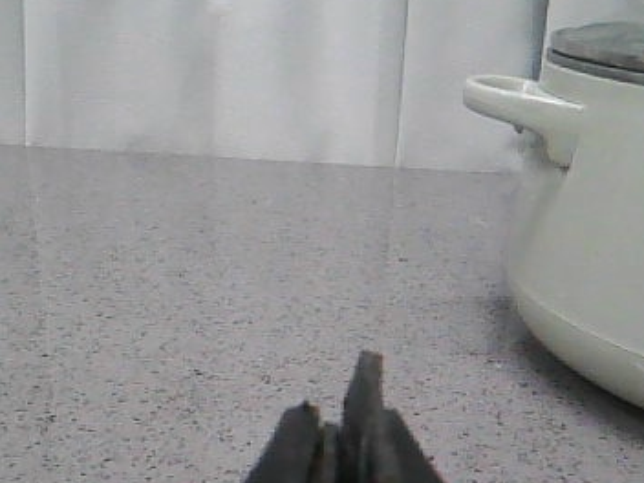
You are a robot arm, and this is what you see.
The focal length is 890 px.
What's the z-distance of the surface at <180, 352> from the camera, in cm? Looks like 39.5cm.
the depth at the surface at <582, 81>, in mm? It's about 342mm away.
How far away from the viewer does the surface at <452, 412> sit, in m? Its depth is about 0.351m.
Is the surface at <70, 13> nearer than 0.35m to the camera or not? No
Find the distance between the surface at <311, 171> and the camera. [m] 0.760m from the camera.
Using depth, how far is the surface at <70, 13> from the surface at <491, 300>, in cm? 44.8cm
